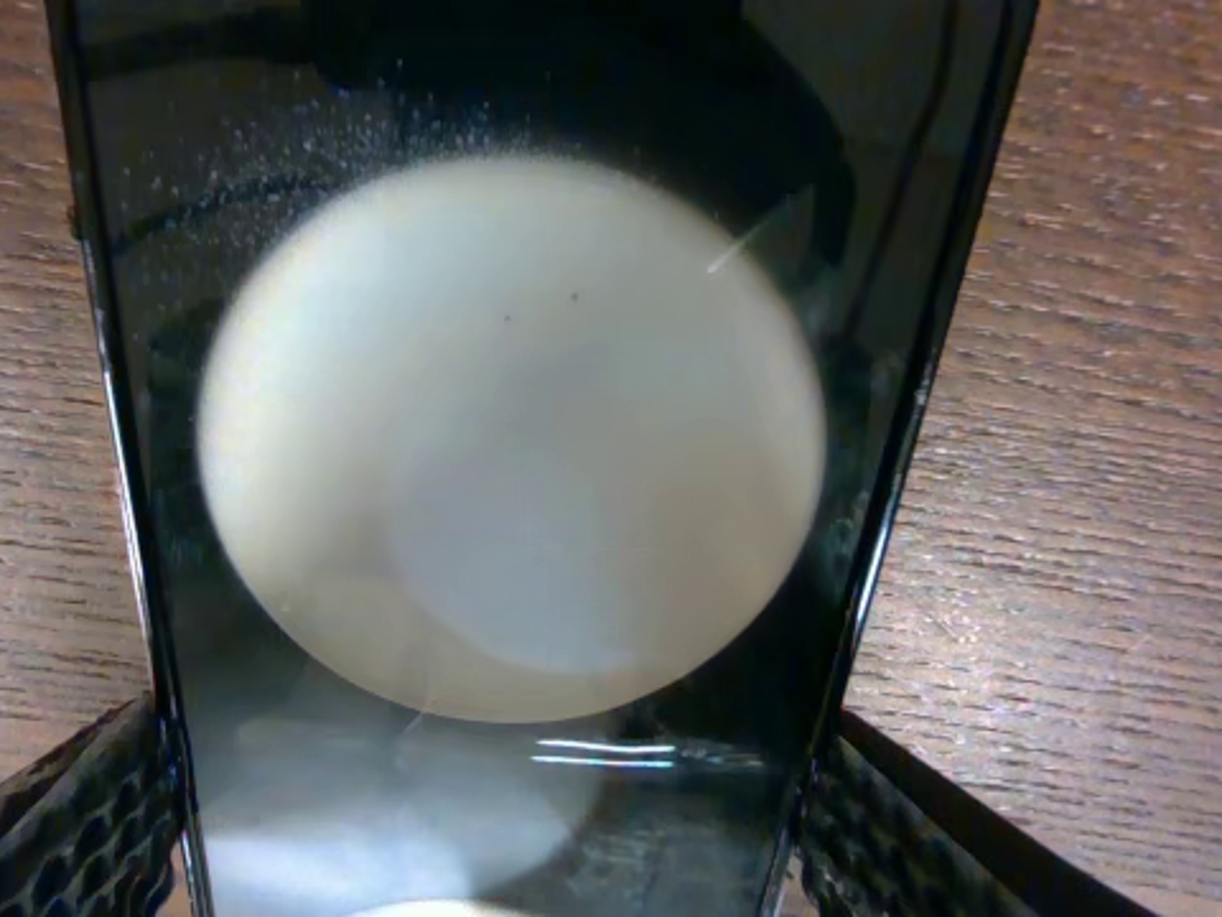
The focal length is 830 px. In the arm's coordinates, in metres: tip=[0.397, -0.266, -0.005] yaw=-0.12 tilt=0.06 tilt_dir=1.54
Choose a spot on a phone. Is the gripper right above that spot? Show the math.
Phone: at (800, 115)
Where the gripper would land: (497, 753)
Error right in the image ≈ 0.024 m
Error up in the image ≈ 0.068 m
Image right, in the arm's axes = (cos(yaw), sin(yaw)) = (cos(-0.12), sin(-0.12)) = (0.993, -0.120)
Image up, in the arm's axes = (-sin(yaw), cos(yaw)) = (0.120, 0.993)
Move = error right · image right + error up · image up = 0.024 · (0.993, -0.120) + 0.068 · (0.120, 0.993) = (0.032, 0.065) m
Target = tip + move = (0.397, -0.266) + (0.032, 0.065) = (0.429, -0.201) m
Distance to move = √(0.032² + 0.065²) = 0.072 m
Lined up (within 0.02 m)? 0.072 ≥ 0.02, so no
